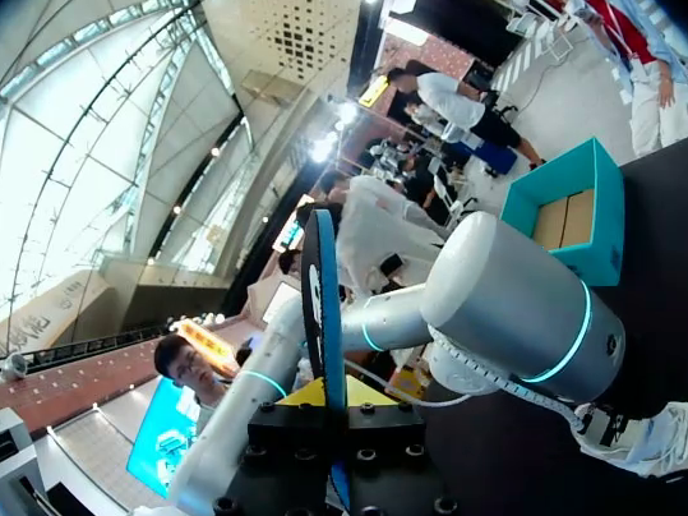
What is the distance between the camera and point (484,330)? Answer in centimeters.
14.9
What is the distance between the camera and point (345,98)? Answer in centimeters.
604.9
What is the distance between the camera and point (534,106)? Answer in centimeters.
248.6
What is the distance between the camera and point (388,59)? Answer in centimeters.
557.6
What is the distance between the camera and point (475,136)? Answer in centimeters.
259.0
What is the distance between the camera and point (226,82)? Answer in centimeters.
466.9
